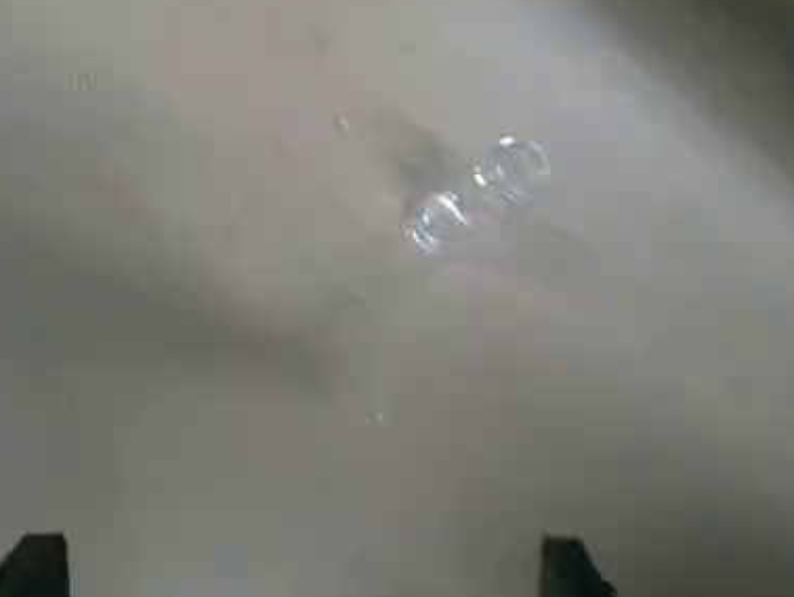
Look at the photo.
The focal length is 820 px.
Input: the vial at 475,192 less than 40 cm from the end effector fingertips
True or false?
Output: True
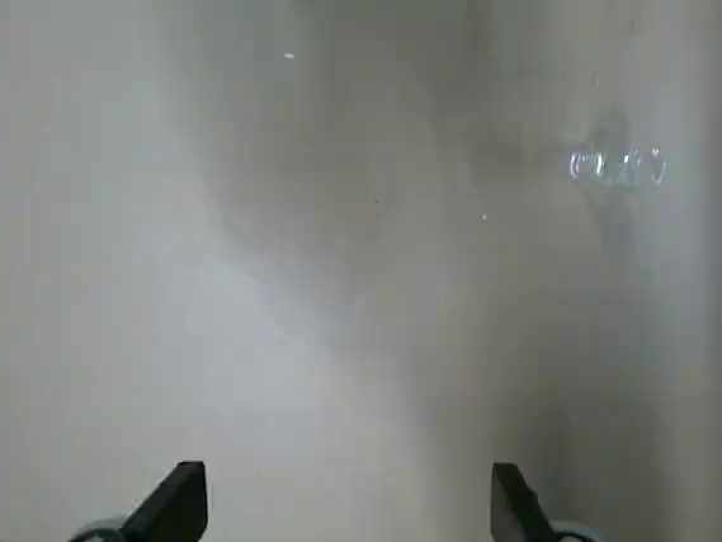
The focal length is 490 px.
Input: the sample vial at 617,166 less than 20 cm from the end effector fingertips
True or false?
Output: False
